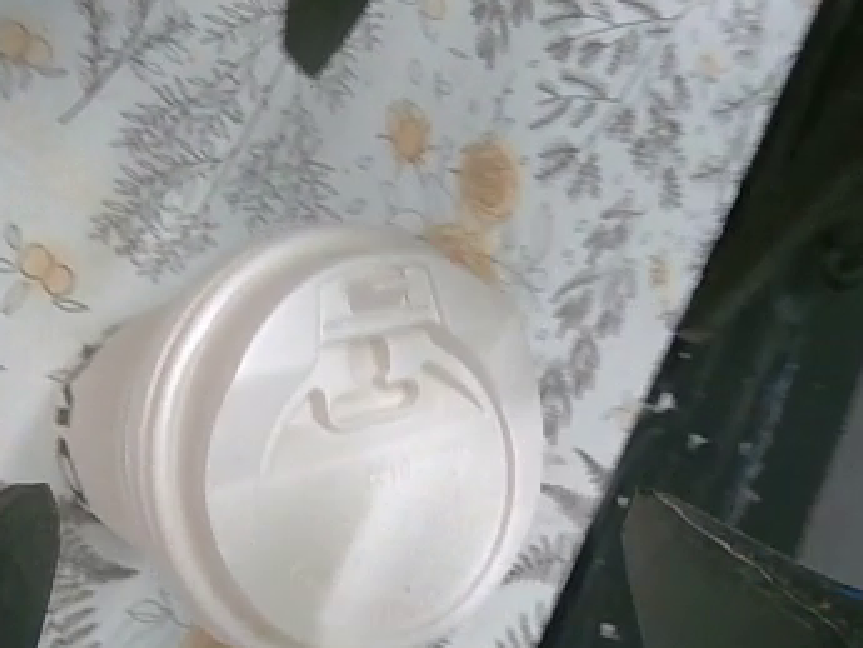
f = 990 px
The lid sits 4cm from the gripper's fingertips.
